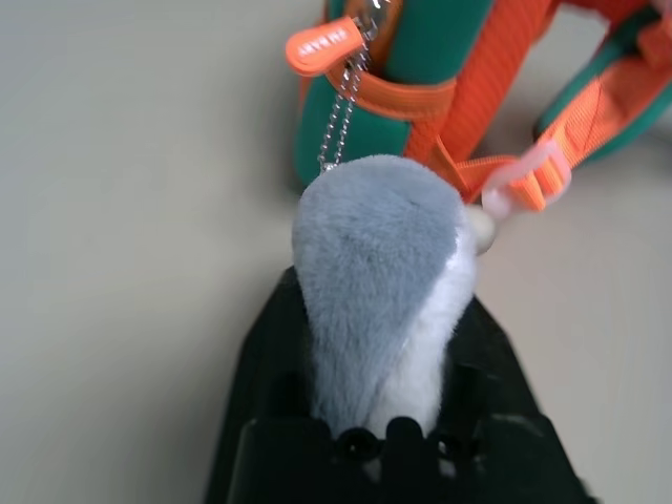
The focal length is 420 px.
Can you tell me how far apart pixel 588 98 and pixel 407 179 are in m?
0.120

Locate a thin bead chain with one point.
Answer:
(338, 123)

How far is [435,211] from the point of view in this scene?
99 mm

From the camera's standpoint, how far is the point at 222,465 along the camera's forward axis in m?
0.065

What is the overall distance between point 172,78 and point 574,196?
29.3 cm

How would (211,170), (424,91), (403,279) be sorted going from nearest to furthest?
(403,279), (424,91), (211,170)

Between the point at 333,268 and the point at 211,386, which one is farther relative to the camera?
the point at 211,386

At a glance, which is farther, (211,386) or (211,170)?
(211,170)

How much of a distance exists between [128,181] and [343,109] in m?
0.130

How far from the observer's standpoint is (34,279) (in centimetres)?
18.6

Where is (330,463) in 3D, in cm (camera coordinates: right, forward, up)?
(-0.1, 6.0, -3.0)

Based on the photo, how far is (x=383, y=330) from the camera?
0.285 ft

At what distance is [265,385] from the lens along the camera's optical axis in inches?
2.96

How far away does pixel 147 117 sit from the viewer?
0.257 metres

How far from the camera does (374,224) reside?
96 mm

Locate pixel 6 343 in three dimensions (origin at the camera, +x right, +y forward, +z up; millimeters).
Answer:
(-136, 169, -37)

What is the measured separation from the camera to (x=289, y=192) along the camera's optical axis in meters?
0.247

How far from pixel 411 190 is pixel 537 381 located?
0.154m
